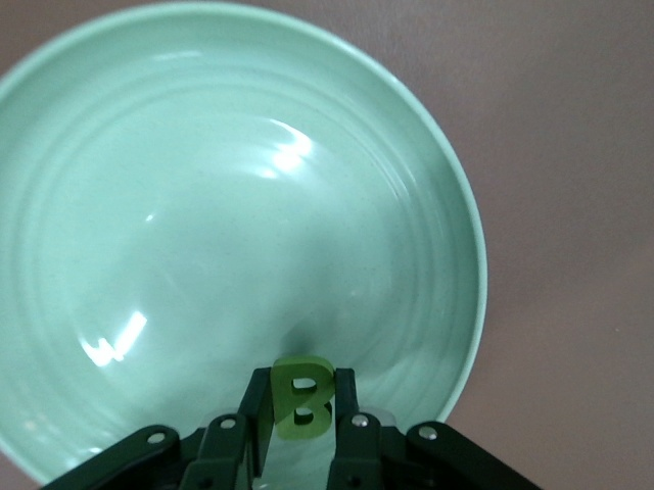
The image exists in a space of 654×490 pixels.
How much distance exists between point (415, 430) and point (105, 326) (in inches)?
5.17

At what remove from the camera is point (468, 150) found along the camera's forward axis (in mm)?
164

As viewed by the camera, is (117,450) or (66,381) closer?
(117,450)

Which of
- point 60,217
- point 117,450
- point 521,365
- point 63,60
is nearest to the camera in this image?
point 117,450

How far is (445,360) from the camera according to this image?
156 mm

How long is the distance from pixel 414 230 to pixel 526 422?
10.8cm

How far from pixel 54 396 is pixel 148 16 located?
0.488 ft

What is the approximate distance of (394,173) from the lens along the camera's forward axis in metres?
0.156

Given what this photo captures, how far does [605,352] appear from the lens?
0.179 meters

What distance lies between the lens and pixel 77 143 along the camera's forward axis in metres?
0.150

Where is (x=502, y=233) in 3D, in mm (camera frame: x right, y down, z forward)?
(74, -6, 169)

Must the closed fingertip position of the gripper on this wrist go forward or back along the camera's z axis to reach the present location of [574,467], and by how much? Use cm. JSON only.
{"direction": "forward", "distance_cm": 2.3}

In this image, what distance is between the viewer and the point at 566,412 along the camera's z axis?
0.183 m

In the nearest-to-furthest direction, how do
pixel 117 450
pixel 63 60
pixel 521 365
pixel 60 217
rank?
1. pixel 117 450
2. pixel 63 60
3. pixel 60 217
4. pixel 521 365

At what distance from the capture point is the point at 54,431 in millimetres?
155

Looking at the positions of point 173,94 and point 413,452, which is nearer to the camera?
point 413,452

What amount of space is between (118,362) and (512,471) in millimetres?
153

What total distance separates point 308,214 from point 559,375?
0.136m

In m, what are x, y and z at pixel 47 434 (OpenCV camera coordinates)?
(-0.110, 0.073, 0.153)

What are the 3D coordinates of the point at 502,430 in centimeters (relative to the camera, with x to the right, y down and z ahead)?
(8.1, 8.6, 18.3)

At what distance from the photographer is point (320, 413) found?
0.510 feet

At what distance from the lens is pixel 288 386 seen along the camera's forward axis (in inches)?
5.96

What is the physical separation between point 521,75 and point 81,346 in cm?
21.4

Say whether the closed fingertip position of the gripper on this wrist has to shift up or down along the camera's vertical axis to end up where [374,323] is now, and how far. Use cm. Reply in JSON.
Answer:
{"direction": "up", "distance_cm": 2.7}

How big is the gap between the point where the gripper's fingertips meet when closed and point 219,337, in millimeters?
42

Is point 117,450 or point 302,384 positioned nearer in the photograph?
point 117,450

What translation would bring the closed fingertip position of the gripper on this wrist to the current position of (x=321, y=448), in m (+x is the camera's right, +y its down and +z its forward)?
(0.007, 0.028, 0.006)
